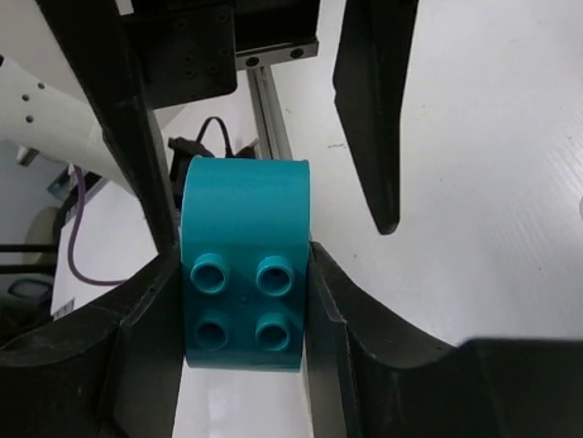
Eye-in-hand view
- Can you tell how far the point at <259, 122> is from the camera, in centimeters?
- 69.1 cm
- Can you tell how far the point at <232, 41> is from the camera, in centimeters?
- 18.4 cm
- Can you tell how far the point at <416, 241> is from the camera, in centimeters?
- 46.5 cm
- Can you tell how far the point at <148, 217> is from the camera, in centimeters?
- 16.4 cm
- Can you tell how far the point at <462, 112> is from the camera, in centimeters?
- 47.5 cm
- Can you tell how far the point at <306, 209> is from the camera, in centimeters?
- 12.3 cm
